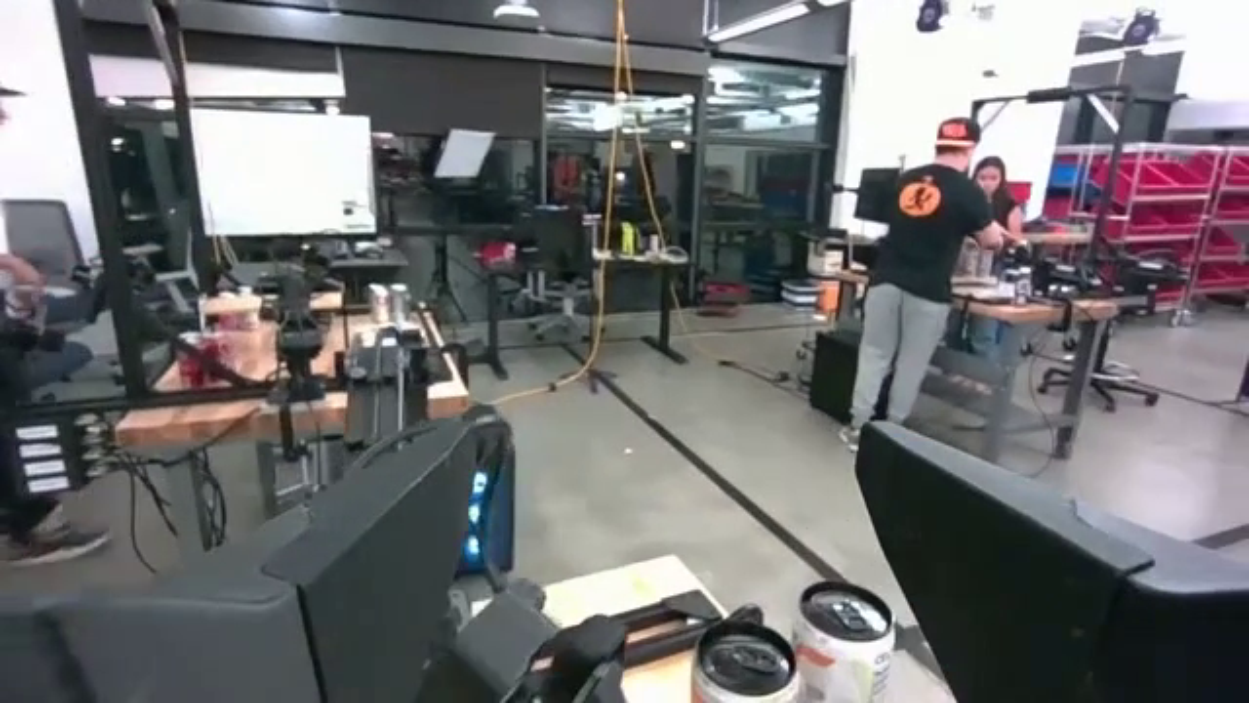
**Question:** Set the gripper width for the lid at x=844, y=608: how wide is it? I need it in centimeters.
**Answer:** 5.3

**Question:** Between the lid at x=844, y=608 and the can at x=744, y=655, what's the distance? I need it in centimeters.
**Answer:** 7.7

